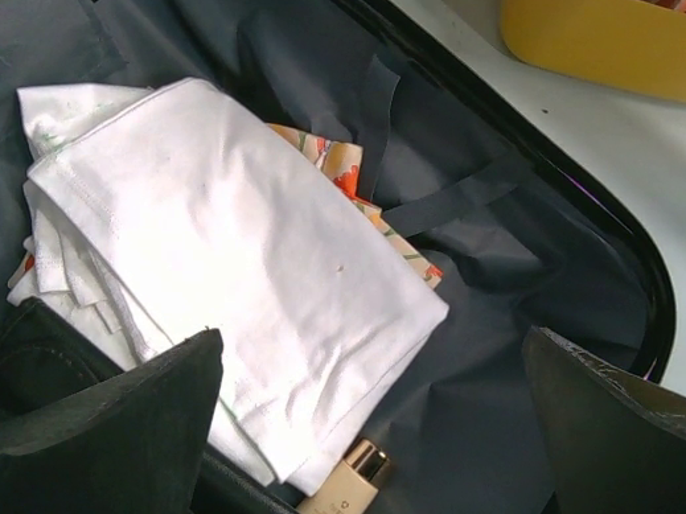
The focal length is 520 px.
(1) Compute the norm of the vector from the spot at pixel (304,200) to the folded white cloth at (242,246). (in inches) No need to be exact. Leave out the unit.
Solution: 2
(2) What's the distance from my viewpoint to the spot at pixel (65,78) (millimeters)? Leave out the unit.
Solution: 328
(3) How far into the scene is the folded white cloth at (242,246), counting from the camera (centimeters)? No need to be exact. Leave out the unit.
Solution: 34
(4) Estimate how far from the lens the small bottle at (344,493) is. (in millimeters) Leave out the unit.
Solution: 333
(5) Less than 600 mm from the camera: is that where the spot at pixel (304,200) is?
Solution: Yep.
